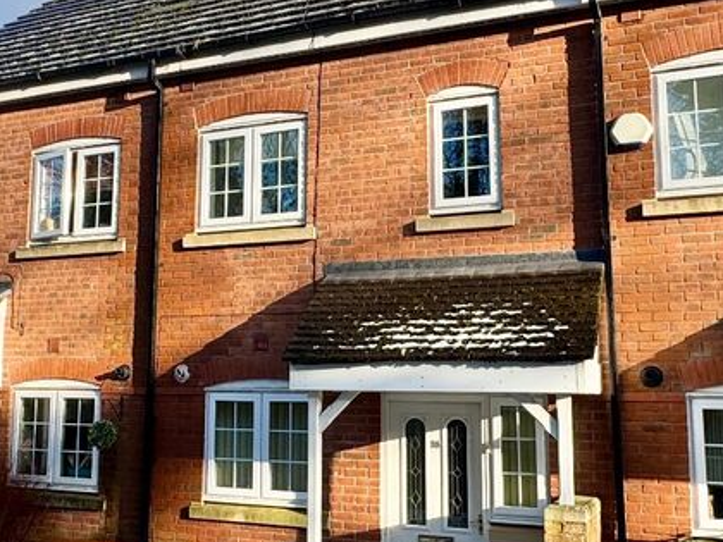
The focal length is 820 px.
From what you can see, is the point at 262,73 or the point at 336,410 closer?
the point at 336,410

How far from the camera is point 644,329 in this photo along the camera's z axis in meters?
7.72

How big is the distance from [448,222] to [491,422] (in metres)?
2.12

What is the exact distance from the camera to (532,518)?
7.91 metres

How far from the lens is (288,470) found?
921 centimetres

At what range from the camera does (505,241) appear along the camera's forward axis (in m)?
8.48

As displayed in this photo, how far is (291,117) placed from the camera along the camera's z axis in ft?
32.3

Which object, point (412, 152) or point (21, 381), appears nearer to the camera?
point (412, 152)

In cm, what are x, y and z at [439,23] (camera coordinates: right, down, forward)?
(86, -271, 896)

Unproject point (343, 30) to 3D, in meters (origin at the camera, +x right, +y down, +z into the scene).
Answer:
(-0.20, -2.77, 9.46)

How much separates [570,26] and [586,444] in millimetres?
4246

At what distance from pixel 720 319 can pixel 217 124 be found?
243 inches

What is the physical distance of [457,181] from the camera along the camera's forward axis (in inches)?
351

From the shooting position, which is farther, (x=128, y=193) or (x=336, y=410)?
(x=128, y=193)

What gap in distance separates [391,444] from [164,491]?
2922 mm

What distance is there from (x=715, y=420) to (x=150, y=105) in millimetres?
7651

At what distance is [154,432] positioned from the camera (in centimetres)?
990

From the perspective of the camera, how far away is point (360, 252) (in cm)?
914

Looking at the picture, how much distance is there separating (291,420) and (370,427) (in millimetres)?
1029

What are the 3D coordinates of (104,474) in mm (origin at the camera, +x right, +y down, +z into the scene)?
(-3104, 2454, 10083)

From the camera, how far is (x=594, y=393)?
7011mm
